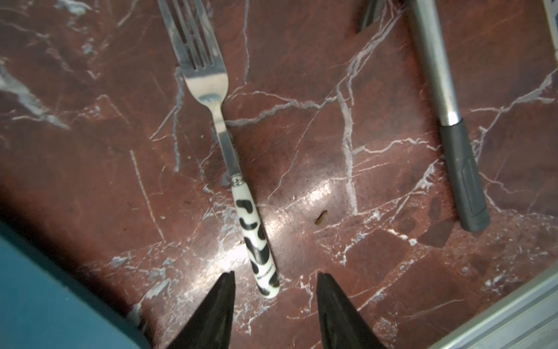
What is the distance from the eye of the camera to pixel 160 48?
107mm

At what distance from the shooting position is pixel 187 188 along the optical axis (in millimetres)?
127

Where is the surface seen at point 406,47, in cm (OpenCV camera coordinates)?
(8.0, -7.1, 11.9)

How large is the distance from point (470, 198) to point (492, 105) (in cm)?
6.1

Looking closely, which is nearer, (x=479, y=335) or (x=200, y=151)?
(x=200, y=151)

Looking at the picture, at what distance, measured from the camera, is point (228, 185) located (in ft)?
0.42

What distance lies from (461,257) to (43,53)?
1.010ft

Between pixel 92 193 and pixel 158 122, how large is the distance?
60 mm

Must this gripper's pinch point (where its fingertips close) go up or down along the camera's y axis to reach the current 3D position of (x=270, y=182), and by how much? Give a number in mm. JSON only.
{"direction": "up", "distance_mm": 44}

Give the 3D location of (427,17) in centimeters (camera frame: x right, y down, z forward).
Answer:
(8.2, -7.7, 10.4)

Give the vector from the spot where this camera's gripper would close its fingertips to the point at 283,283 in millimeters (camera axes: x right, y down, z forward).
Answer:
(6, 29, 55)

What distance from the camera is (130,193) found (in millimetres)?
124

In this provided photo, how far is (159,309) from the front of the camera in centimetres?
14.5

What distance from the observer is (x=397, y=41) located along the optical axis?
0.12 metres

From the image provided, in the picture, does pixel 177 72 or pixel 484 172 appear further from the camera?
pixel 484 172

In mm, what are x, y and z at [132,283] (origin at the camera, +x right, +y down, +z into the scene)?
(-101, 74, 138)

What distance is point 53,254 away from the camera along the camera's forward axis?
0.421 ft

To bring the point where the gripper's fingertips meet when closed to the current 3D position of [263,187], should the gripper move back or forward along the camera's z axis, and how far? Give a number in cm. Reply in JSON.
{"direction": "forward", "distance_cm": 3.6}

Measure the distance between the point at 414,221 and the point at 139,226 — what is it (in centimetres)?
19.7

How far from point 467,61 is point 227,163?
16.4cm

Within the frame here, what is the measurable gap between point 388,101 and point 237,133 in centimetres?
9.8

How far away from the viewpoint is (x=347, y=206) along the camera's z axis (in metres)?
0.14

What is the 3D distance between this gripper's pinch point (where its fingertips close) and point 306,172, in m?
0.07

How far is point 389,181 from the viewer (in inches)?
5.46

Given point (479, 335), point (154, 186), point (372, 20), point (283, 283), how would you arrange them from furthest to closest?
point (479, 335), point (283, 283), point (154, 186), point (372, 20)

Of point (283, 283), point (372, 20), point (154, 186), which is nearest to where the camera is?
point (372, 20)

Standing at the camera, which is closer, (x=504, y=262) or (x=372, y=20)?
(x=372, y=20)
